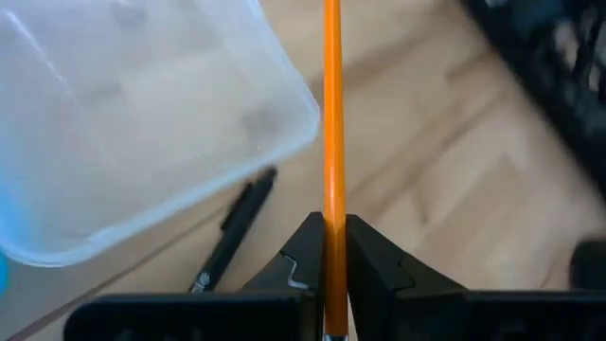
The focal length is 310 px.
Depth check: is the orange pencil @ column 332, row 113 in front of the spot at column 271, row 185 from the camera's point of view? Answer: Yes.
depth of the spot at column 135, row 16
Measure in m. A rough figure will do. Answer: It's about 0.18 metres away.
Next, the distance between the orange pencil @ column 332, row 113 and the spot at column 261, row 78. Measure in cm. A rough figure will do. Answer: The distance is about 10 centimetres.
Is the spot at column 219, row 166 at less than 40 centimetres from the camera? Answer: Yes.
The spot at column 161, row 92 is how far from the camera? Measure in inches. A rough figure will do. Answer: It's roughly 7 inches from the lens.
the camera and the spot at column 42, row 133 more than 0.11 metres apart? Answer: Yes.
